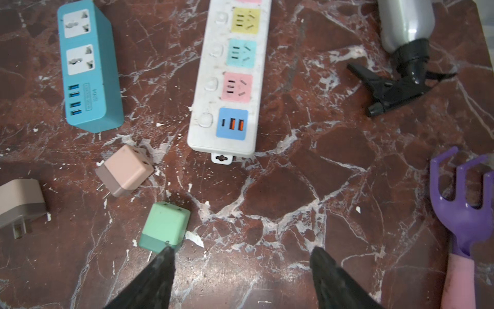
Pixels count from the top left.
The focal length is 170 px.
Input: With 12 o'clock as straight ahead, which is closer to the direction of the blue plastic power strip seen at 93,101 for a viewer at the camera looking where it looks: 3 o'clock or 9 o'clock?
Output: 9 o'clock
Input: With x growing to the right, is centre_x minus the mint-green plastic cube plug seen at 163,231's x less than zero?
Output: no
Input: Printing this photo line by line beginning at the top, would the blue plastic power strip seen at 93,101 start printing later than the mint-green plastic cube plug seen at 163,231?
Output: no
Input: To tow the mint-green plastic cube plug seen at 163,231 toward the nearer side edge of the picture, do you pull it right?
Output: no
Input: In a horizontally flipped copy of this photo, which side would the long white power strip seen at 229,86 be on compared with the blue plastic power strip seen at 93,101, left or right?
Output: left
